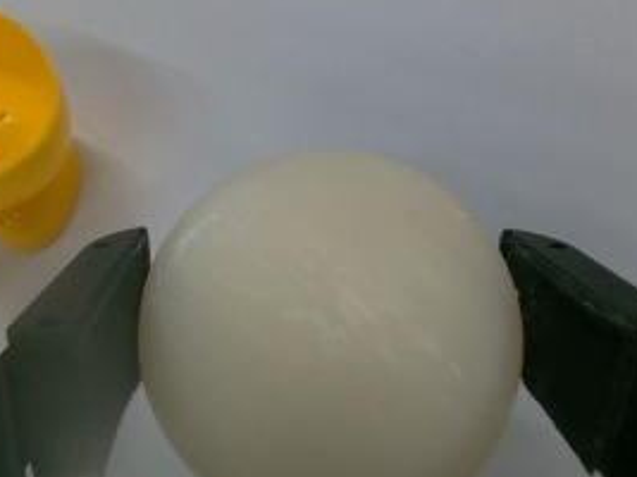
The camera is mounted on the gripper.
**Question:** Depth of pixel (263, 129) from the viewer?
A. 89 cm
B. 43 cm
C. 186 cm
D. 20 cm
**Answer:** D

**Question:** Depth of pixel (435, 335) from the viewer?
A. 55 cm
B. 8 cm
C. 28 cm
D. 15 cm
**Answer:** B

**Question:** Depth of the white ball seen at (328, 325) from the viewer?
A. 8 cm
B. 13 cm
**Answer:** A

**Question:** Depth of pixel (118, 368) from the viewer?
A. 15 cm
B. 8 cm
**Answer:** B

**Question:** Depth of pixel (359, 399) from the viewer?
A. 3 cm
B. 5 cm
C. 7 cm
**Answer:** C

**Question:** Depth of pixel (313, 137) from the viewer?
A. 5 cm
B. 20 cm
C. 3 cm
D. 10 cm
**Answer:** B

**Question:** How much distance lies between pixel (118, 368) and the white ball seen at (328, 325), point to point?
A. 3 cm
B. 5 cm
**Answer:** A

